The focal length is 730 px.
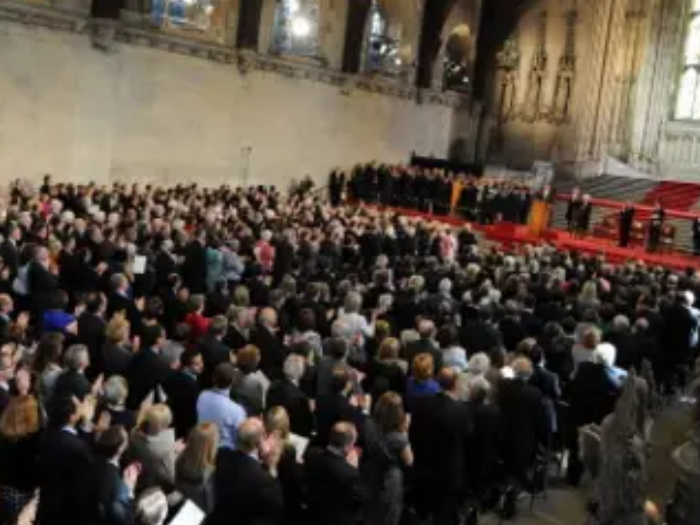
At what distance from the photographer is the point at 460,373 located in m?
6.41

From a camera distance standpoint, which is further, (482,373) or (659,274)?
(659,274)

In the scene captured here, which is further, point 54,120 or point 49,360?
point 54,120

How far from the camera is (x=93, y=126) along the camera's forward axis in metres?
17.9

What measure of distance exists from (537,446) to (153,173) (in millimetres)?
15101

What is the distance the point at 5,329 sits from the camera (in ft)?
20.6

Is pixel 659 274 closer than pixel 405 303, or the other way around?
pixel 405 303

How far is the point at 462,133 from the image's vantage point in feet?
100

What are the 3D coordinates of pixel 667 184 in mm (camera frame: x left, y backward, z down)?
(-10539, -25317, -2660)

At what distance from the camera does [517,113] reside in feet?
97.0

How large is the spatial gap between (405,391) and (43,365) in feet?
9.79

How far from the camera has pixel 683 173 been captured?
27.8 meters

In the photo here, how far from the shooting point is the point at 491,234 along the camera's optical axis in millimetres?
20669

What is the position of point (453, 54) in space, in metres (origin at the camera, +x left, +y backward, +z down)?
(-4.30, -30.70, -8.76)

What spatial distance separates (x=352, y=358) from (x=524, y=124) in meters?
24.1

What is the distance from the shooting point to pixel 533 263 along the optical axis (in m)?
13.1

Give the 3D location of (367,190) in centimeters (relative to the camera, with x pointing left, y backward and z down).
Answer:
(-57, -2530, -249)

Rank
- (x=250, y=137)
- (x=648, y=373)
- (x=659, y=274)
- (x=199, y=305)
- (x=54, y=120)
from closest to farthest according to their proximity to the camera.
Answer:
1. (x=648, y=373)
2. (x=199, y=305)
3. (x=659, y=274)
4. (x=54, y=120)
5. (x=250, y=137)

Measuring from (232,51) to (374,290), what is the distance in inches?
502

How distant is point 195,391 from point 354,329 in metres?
2.43

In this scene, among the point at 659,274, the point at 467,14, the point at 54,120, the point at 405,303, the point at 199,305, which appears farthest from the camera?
the point at 467,14

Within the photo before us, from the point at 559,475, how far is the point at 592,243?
13285 mm

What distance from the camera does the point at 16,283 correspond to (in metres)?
8.69
